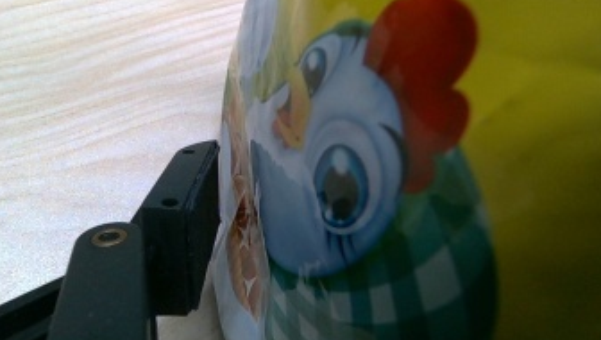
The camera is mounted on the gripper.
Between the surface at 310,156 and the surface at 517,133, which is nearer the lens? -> surface at 517,133
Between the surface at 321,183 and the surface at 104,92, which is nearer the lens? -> surface at 321,183
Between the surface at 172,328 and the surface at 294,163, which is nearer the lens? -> surface at 294,163
